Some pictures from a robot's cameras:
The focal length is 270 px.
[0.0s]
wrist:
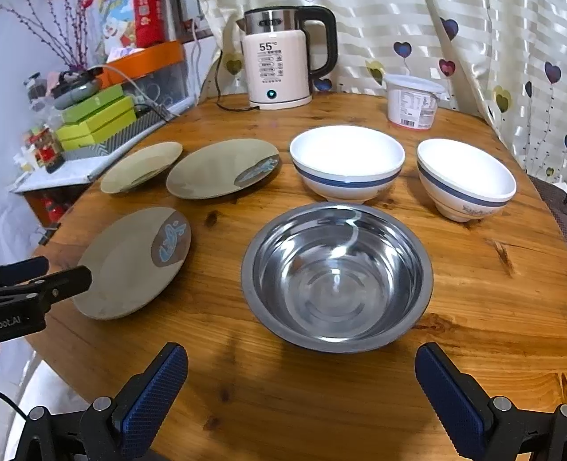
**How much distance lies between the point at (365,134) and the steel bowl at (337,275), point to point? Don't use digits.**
seventeen centimetres

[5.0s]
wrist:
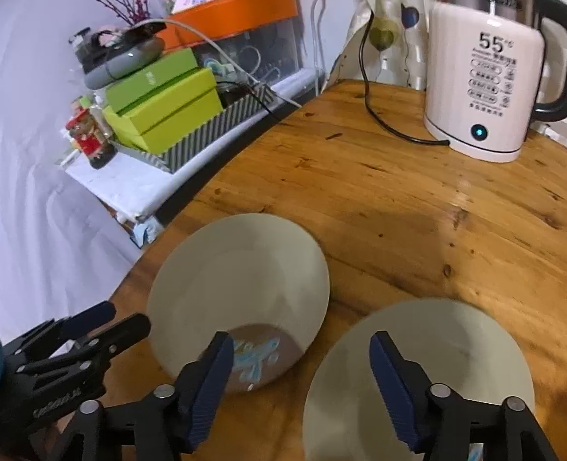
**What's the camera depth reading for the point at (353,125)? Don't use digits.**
thirty-four centimetres

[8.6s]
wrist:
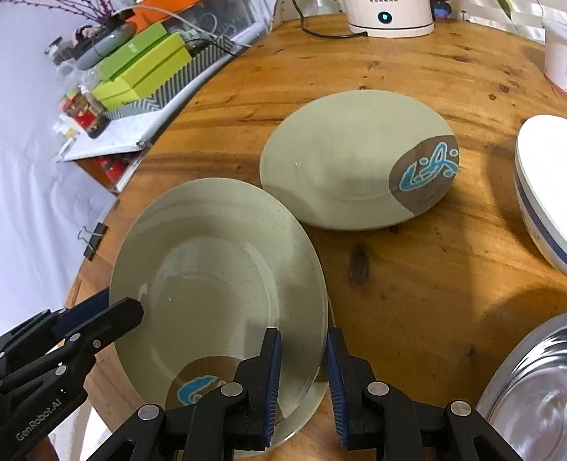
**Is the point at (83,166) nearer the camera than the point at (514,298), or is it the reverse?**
the point at (514,298)

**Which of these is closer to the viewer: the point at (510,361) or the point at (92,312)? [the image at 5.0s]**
the point at (510,361)

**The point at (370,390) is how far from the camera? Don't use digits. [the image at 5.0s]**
fourteen centimetres

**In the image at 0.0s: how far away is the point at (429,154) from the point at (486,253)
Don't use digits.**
twelve centimetres

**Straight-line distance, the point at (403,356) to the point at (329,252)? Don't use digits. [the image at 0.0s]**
ten centimetres

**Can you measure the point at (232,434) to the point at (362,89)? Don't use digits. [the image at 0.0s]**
seventy-four centimetres

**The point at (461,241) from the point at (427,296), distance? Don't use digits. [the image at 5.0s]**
six centimetres

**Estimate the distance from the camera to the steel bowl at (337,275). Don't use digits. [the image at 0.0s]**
twenty-one centimetres

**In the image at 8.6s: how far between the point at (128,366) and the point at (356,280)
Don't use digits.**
sixteen centimetres

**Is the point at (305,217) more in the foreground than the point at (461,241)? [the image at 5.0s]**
no

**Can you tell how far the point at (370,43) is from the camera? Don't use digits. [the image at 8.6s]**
thirty-two centimetres

